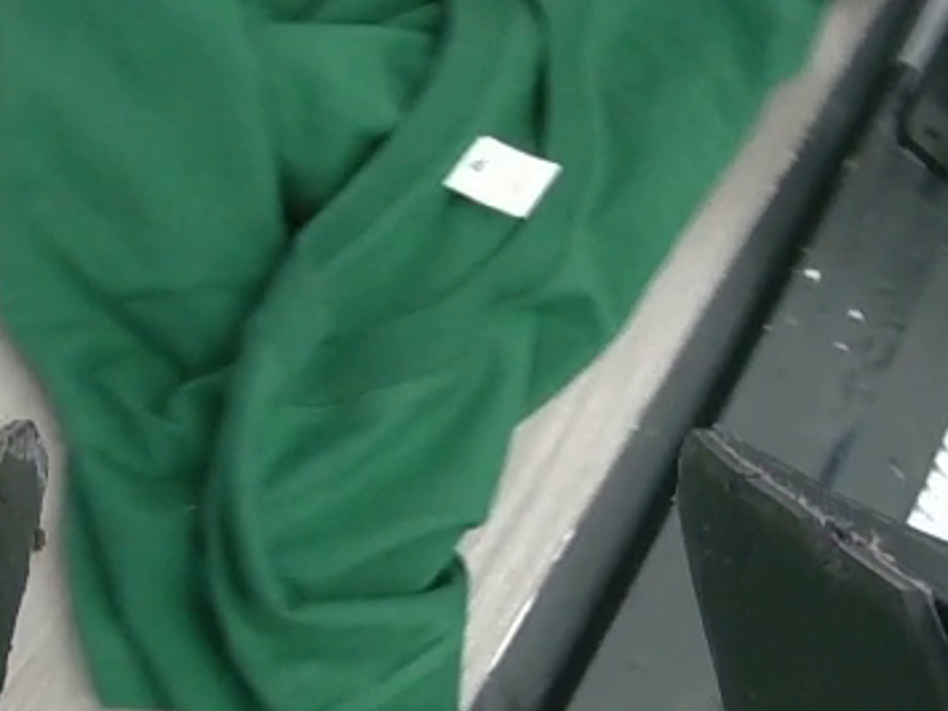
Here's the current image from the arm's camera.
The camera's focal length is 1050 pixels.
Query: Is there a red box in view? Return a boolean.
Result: false
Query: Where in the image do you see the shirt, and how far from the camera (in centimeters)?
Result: <353, 554>, 33.7 cm
